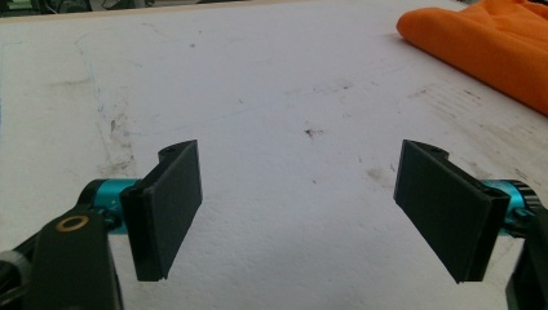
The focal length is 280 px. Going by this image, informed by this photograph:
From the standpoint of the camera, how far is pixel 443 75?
0.940 feet

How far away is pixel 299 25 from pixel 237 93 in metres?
0.171

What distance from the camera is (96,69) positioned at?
22.1 centimetres

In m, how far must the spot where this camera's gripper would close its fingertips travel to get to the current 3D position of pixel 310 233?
0.047

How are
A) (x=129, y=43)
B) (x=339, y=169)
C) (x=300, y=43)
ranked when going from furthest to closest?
(x=300, y=43), (x=129, y=43), (x=339, y=169)

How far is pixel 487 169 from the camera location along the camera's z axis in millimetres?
191

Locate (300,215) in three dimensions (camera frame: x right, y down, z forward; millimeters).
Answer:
(14, 31, 147)

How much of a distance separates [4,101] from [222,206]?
16.5 centimetres

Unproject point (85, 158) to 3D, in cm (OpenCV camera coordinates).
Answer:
(-10.5, 0.2, 15.6)

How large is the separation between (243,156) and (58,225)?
115 millimetres

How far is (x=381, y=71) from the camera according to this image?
0.276 metres

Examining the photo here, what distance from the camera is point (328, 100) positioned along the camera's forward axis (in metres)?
0.228

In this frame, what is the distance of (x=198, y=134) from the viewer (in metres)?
0.181

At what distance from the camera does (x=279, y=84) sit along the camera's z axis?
0.235 m

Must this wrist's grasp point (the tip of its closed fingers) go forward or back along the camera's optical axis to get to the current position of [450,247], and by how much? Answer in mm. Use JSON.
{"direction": "back", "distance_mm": 35}

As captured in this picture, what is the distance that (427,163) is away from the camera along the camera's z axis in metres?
0.087

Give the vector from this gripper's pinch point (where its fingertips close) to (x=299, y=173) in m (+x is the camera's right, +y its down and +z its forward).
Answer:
(0.005, 0.009, 0.056)

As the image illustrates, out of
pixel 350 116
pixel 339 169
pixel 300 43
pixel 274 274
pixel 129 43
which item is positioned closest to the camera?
pixel 274 274

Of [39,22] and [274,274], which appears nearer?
[274,274]

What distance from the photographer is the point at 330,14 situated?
0.378 meters

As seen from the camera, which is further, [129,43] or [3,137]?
[129,43]

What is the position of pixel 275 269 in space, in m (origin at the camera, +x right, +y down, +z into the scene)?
(0.001, 0.051, 0.125)

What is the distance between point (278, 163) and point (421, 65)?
22.5 cm

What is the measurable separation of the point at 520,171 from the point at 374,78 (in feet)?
0.438

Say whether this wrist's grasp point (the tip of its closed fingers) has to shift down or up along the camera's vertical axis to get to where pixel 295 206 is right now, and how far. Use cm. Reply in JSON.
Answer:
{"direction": "down", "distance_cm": 2.5}

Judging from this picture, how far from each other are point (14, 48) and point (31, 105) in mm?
89
